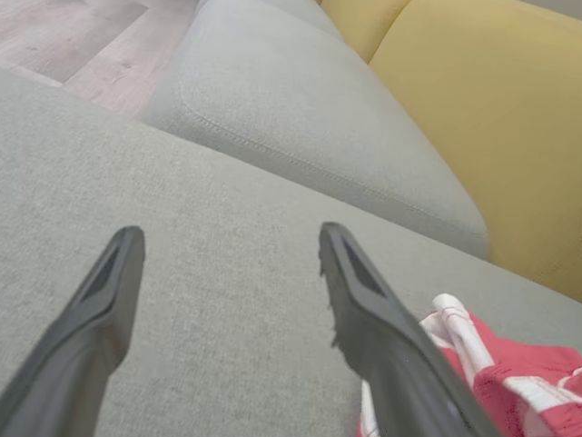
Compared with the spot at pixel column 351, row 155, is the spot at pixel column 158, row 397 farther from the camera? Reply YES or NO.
NO
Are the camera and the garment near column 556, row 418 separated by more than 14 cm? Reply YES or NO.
YES
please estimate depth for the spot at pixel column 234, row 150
It's 56.9 cm away.
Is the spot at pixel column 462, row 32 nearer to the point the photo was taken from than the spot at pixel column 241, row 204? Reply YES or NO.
NO
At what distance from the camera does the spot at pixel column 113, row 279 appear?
Estimated at 8.5 cm.
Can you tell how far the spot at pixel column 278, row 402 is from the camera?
Estimated at 21.8 cm.
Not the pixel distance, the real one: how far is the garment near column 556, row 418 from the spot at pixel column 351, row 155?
I get 48.1 cm.
